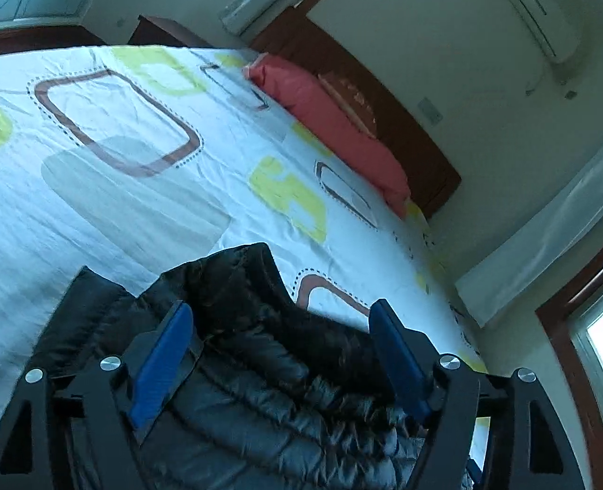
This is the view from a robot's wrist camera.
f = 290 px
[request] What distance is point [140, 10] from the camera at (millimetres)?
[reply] 1066 millimetres.
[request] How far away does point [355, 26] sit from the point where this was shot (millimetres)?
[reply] 1176 millimetres.
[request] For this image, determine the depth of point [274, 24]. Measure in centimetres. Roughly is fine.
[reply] 114 centimetres.
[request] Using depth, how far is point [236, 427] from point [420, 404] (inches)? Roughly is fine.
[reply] 6 inches.
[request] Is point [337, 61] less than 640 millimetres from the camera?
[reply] No.
